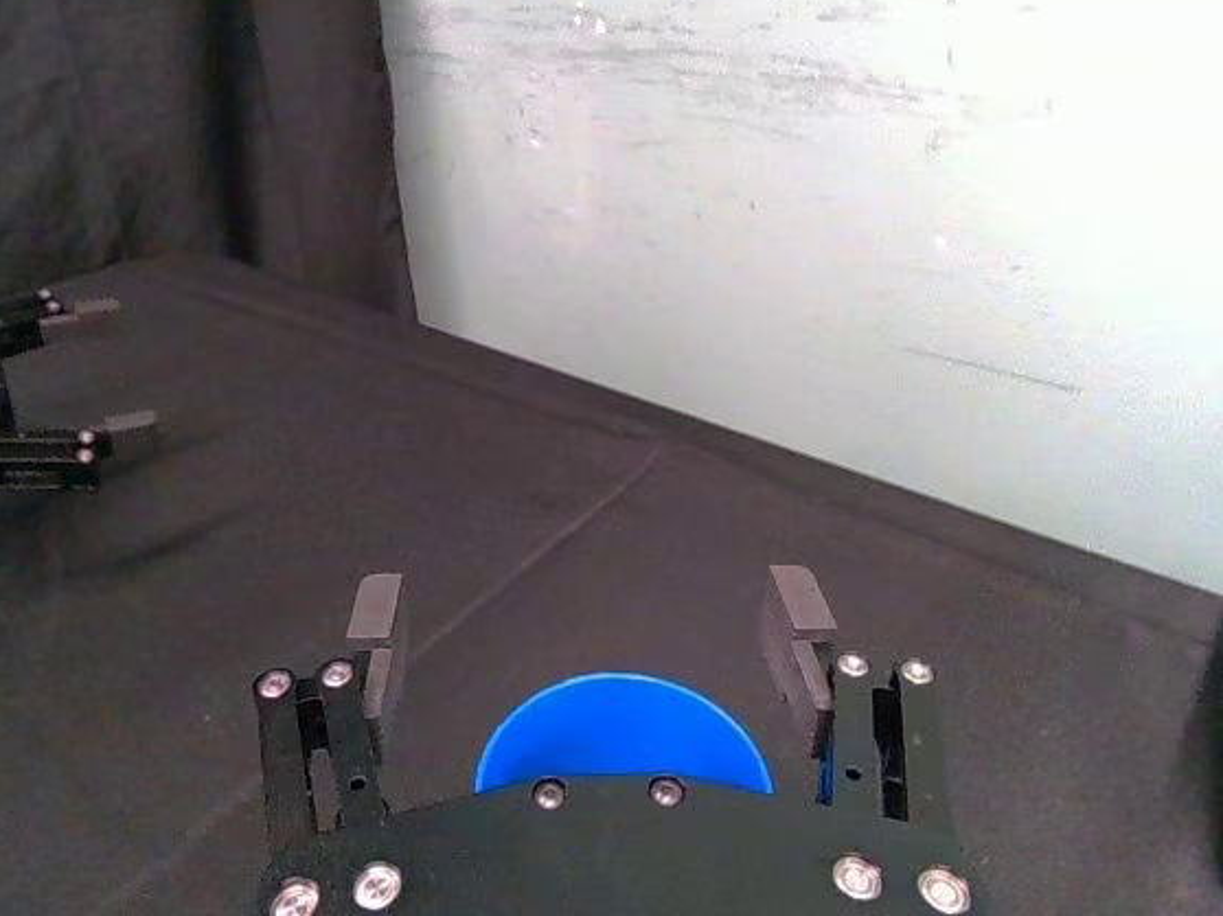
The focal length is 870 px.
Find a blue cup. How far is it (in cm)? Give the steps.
Pixel: (623, 733)
Opposite edges: (492, 734), (748, 734)
Size in pixels = 748 - 492 = 256 px
True size ≈ 5.9 cm
Distance = focal length × true size / size in pixels = 870 × 5.9 / 256 = 20.1 cm
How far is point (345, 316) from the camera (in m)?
0.671
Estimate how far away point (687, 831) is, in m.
0.116
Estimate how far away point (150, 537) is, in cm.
43.0
